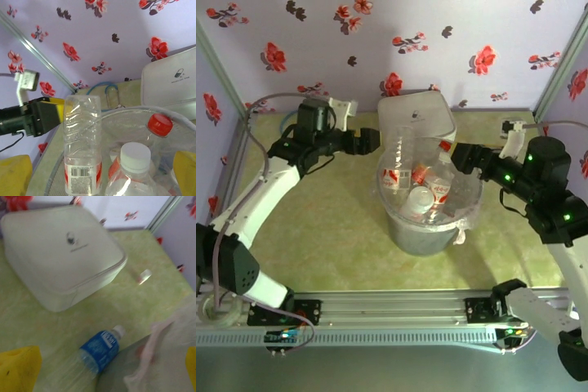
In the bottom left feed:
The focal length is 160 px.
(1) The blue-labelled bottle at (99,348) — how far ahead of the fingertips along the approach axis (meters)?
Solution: Approx. 0.160 meters.
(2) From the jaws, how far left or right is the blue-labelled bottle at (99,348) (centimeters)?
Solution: 2.8 centimeters left.
